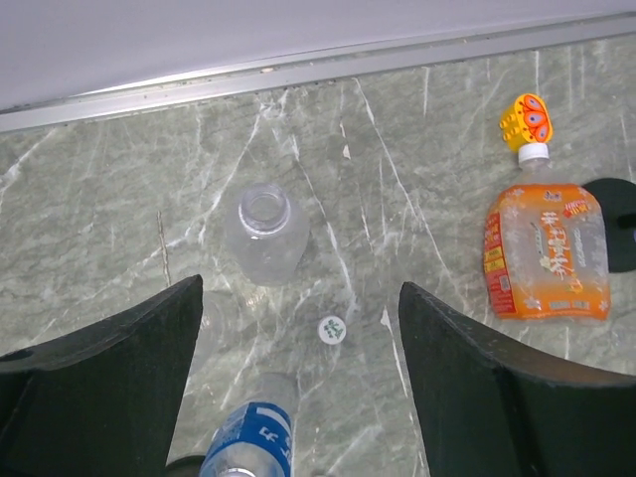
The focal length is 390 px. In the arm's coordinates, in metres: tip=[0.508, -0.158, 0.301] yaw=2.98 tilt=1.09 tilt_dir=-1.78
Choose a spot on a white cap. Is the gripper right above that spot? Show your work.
White cap: pixel (535, 149)
Where the gripper would land: (287, 310)
Gap right in the picture ≈ 0.269 m
Gap up in the picture ≈ 0.179 m
Picture right, in the arm's axes = (cos(yaw), sin(yaw)) = (cos(2.98), sin(2.98)) = (-0.987, 0.161)
Picture up, in the arm's axes = (-sin(yaw), cos(yaw)) = (-0.161, -0.987)
Move = gap right × picture right + gap up × picture up = 0.269 × (-0.987, 0.161) + 0.179 × (-0.161, -0.987) = (-0.294, -0.133) m
Goal = tip + move = (0.508, -0.158) + (-0.294, -0.133) = (0.214, -0.291) m
Distance to move = √((-0.294)² + (-0.133)²) = 0.323 m
Lined up (within 0.02 m)? 0.323 ≥ 0.02, so no
